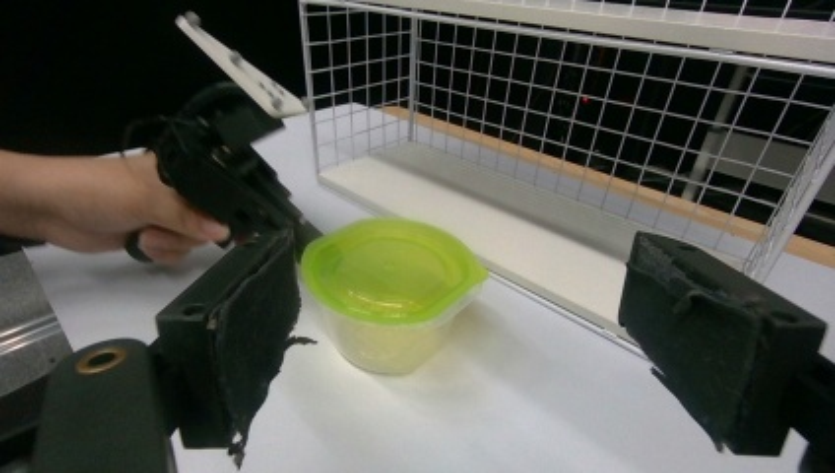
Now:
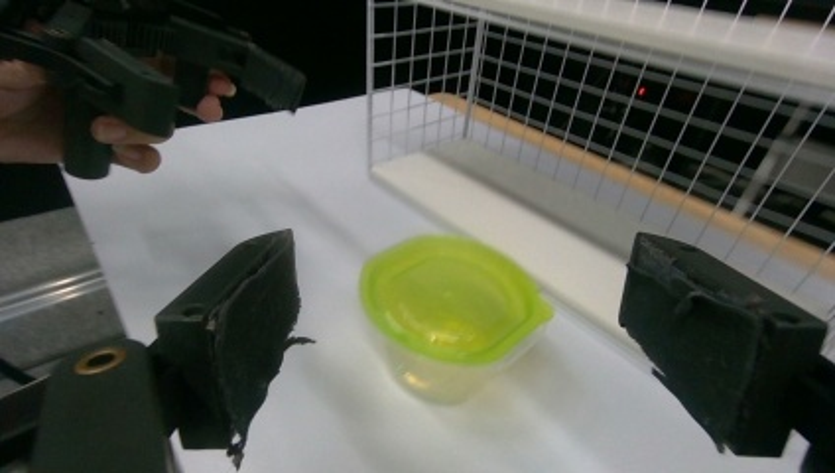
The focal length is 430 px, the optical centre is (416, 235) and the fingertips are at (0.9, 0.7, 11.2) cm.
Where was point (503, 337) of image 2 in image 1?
[439, 298]
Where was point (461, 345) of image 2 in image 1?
[401, 309]
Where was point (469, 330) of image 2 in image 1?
[408, 296]
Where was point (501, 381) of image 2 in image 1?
[447, 348]
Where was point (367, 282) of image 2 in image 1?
[310, 262]
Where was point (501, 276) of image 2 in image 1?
[438, 249]
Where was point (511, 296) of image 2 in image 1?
[448, 264]
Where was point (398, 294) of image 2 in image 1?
[342, 271]
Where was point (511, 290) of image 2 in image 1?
[448, 260]
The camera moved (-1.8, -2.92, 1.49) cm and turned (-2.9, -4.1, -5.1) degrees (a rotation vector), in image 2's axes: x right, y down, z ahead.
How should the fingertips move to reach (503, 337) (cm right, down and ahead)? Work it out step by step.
In image 1: (439, 298)
Lens distortion: small
Without the rotation = (439, 298) rotated by (2.9, 4.1, 5.1) degrees = (465, 279)
Shift in y = 279 - 337 = -58 px
Pixels from centre = 279 - 235 = 44 px
Depth = (focal length * move down - pixels from centre * move ahead) / shift = (430 * (-2.92) - 44 * 1.49) / (-58) = (-1255.6 - 65.56) / (-58) = -1321.16 / (-58) = 22.8 cm
Right of the camera = (x - centre x) * depth / focal length = (503 - 416) * 22.8 / 430 = 4.6 cm
Down from the camera = (y - centre y) * depth / focal length = (337 - 235) * 22.8 / 430 = 5.4 cm
Offset = (right, down, depth) - fingertips = (4.6, 5.4, 22.8) - (0.9, 0.7, 11.2) = (3.7, 4.7, 11.6) cm
Would closing now pinch that exact spot? no
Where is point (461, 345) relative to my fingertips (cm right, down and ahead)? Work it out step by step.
In image 1: (401, 309)
Lens distortion: small
Without the rotation = (401, 309) rotated by (2.9, 4.1, 5.1) degrees = (426, 287)
Shift in y = 287 - 345 = -58 px
Pixels from centre = 287 - 235 = 52 px
Depth = (focal length * move down - pixels from centre * move ahead) / shift = (430 * (-2.92) - 52 * 1.49) / (-58) = (-1255.6 - 77.48) / (-58) = -1333.08 / (-58) = 23.0 cm
Right of the camera = (x - centre x) * depth / focal length = (461 - 416) * 23.0 / 430 = 2.4 cm
Down from the camera = (y - centre y) * depth / focal length = (345 - 235) * 23.0 / 430 = 5.9 cm
Offset = (right, down, depth) - fingertips = (2.4, 5.9, 23.0) - (0.9, 0.7, 11.2) = (1.5, 5.2, 11.8) cm
Would closing now pinch that exact spot? no
